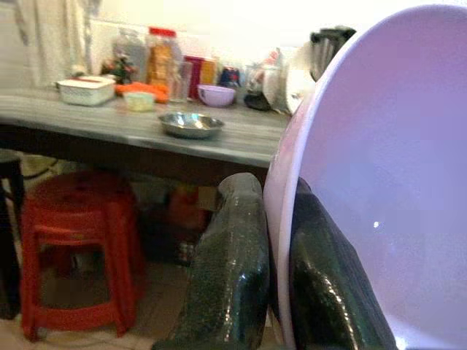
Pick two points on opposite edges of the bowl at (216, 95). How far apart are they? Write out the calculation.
True span ≈ 12.2 cm
Edge pixels: (198, 94), (233, 97)
Apparent span = √((233 − 198)² + (97 − 94)²) = 35 px
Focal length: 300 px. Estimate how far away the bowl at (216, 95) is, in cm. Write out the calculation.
Distance = focal length × true span / apparent span = 300 × 12.2 / 35 = 104.6 cm
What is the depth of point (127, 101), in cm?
83.2
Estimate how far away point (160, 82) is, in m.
1.139
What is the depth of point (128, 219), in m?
0.895
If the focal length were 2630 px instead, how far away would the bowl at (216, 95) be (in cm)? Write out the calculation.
Distance = focal length × true span / apparent span = 2630 × 12.2 / 35 = 916.7 cm
